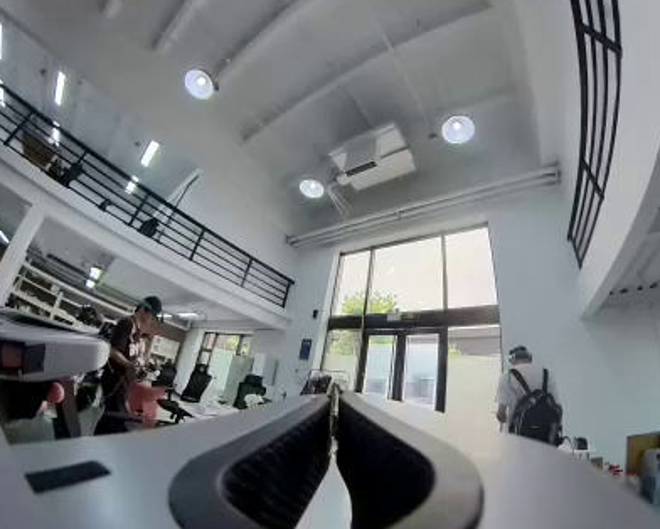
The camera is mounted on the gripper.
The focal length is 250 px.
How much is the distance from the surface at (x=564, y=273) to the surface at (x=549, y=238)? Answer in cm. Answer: 70.5 cm.
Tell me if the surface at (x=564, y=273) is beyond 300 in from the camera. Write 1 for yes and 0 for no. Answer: 0
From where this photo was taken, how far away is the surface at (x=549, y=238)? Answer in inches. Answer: 139.0 in.
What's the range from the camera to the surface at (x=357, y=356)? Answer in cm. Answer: 505.2 cm.
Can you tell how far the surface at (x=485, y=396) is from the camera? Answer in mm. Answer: 3340 mm.
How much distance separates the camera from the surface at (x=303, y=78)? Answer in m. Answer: 4.436 m.
